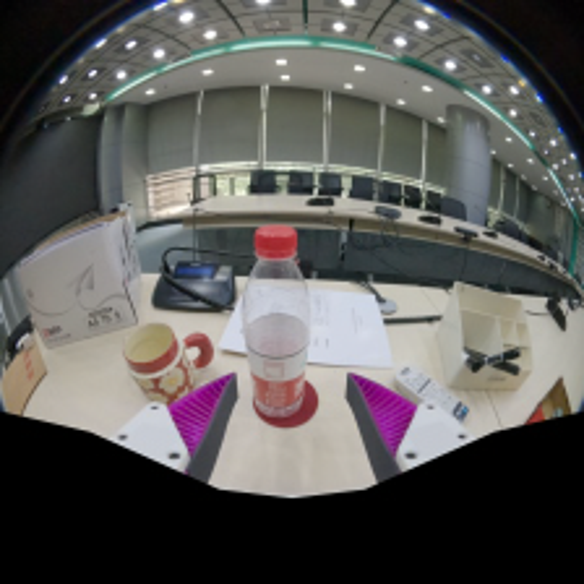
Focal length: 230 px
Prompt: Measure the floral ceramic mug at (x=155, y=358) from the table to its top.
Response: About 9.3 cm

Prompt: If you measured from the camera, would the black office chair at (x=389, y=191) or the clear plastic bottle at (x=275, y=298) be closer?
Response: The clear plastic bottle

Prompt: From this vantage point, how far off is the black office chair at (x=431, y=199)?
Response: About 444.0 cm

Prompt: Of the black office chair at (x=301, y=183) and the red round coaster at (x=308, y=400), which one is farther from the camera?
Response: The black office chair

